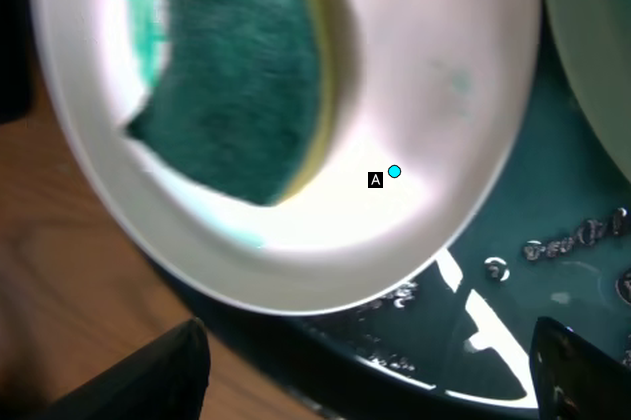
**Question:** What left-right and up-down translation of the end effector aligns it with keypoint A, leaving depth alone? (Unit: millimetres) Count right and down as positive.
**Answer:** (10, -20)

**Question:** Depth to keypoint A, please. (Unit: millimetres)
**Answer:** 143

